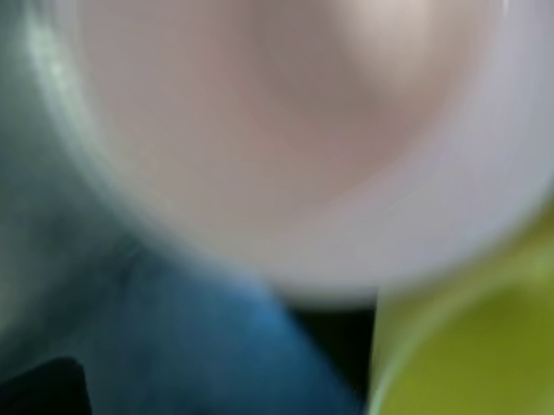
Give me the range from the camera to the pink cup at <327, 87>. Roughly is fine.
About 0.16 m.

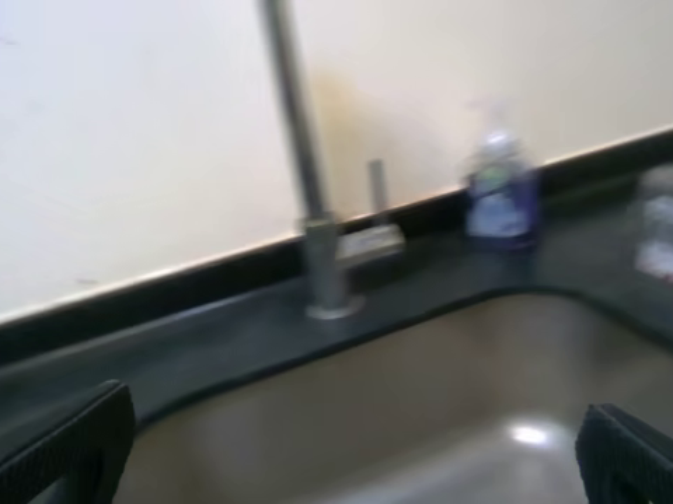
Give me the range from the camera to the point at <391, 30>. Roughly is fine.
About 0.49 m.

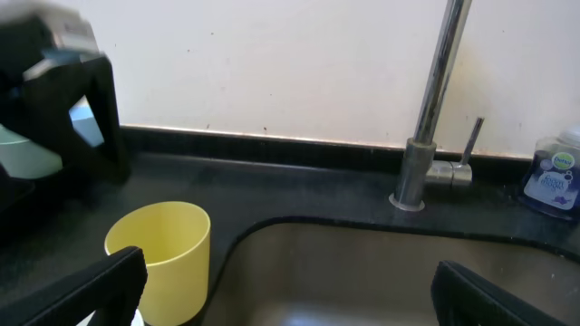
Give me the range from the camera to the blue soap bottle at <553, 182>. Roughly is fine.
About 0.40 m.

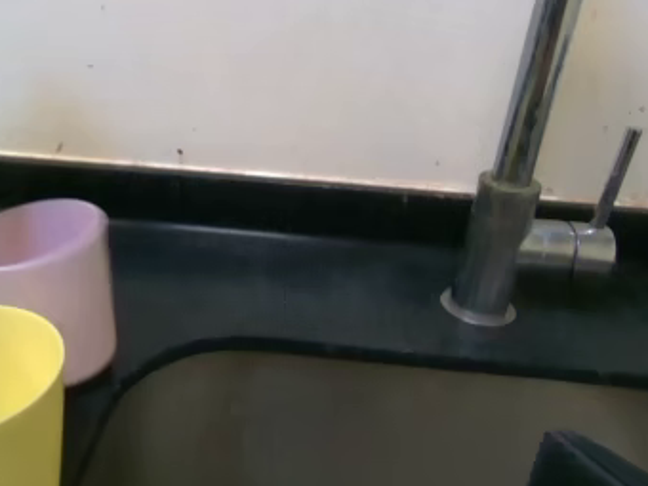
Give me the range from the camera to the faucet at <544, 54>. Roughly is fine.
About 0.37 m.

